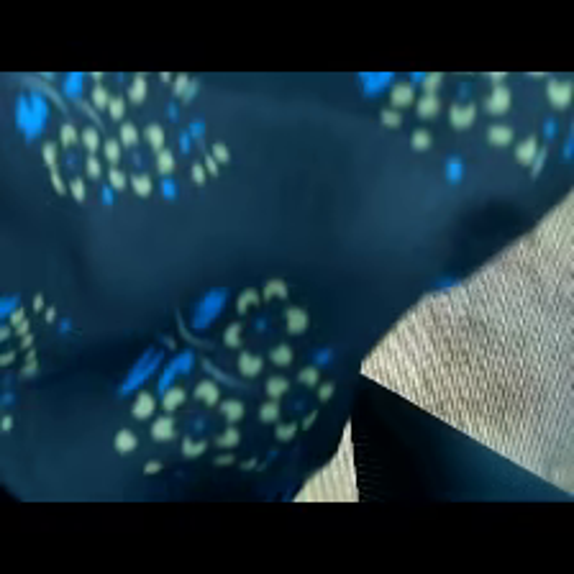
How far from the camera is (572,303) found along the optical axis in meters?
0.14

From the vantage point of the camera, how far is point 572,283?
0.449 ft

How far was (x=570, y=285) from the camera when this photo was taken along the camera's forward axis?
13.7 cm

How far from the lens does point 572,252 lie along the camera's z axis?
137 mm
